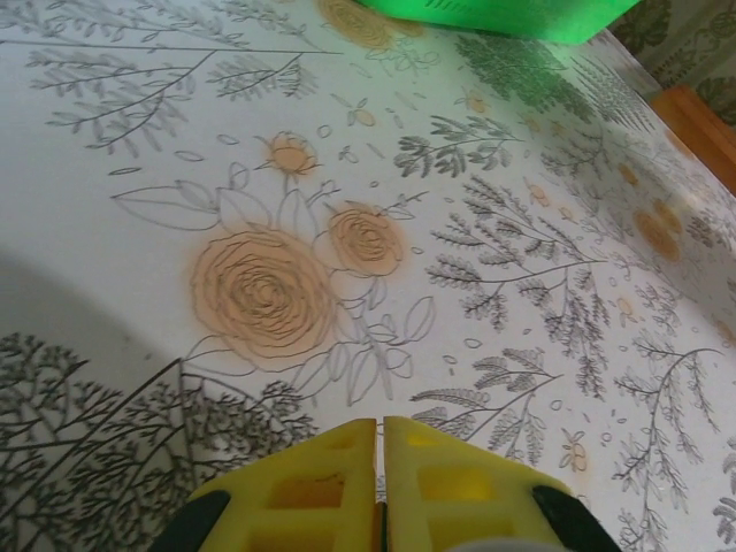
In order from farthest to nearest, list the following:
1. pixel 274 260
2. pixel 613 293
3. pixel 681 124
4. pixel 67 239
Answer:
1. pixel 681 124
2. pixel 613 293
3. pixel 274 260
4. pixel 67 239

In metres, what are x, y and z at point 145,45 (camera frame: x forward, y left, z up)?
(0.144, 0.074, 0.075)

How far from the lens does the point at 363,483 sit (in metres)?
0.07

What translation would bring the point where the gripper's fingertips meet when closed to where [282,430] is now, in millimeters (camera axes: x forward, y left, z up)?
(8, 22, -1)

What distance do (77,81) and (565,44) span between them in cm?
42.2

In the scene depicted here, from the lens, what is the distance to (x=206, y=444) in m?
0.09

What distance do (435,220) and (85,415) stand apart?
0.13 m

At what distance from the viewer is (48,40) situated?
126 mm

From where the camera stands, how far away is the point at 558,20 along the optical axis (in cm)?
33.3

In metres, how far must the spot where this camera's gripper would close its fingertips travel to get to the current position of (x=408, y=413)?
0.03

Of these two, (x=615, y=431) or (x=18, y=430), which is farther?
(x=615, y=431)

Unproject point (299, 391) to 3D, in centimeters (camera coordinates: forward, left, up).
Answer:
(10.9, 1.8, -2.8)

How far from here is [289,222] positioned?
0.14 meters

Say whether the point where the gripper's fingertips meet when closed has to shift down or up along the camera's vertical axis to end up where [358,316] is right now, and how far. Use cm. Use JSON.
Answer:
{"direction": "up", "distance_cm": 2.3}

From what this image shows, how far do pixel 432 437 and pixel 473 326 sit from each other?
3.01 inches

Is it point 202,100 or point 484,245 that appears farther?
point 484,245

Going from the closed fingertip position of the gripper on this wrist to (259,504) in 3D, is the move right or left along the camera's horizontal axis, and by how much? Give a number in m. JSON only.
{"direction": "left", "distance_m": 0.017}

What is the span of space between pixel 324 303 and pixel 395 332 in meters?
0.02

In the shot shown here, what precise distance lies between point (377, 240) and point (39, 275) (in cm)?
9.2

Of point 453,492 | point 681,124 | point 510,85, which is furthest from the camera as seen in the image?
point 681,124

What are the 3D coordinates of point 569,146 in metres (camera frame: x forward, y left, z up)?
(0.282, -0.125, 0.082)

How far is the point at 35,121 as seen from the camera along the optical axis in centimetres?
11.1

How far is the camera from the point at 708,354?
0.749 feet

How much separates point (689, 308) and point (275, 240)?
0.23 m

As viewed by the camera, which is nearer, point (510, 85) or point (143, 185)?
point (143, 185)

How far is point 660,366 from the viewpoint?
19.8cm

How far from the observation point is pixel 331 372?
0.382ft
